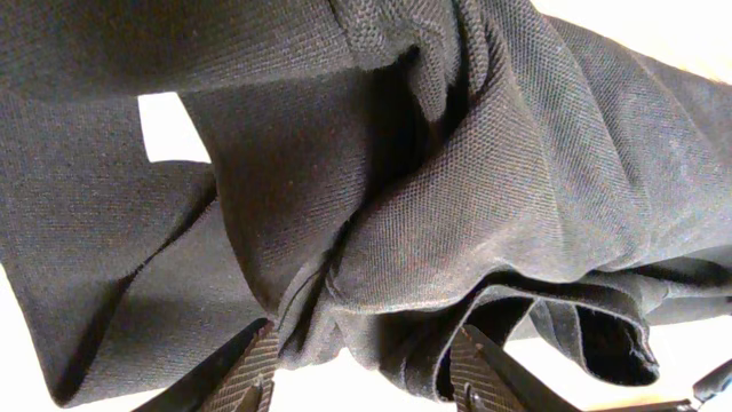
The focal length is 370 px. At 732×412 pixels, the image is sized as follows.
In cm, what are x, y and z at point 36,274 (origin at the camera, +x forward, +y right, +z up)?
(11.3, -10.2, -2.1)

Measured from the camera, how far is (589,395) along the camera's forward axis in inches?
14.89

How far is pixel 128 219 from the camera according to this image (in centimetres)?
11.5

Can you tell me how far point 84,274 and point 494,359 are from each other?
0.125 meters

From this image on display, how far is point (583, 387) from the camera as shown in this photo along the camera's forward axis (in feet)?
1.173

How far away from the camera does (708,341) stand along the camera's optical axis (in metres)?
0.374

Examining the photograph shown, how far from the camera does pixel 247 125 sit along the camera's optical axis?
0.099m

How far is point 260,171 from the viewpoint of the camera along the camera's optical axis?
4.05 inches

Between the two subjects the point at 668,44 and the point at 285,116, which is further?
the point at 668,44

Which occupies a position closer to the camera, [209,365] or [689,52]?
[209,365]

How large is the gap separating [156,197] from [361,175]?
0.066 m

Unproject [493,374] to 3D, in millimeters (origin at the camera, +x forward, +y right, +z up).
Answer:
(66, 23, -30)

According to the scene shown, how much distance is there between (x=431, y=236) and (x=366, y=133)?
32 mm

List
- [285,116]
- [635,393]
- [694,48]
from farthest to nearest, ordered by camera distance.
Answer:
1. [635,393]
2. [694,48]
3. [285,116]

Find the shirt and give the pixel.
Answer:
(459,172)

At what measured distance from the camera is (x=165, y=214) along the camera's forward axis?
0.384 ft

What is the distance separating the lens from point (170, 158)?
11.1 cm

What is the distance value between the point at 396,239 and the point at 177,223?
72 millimetres
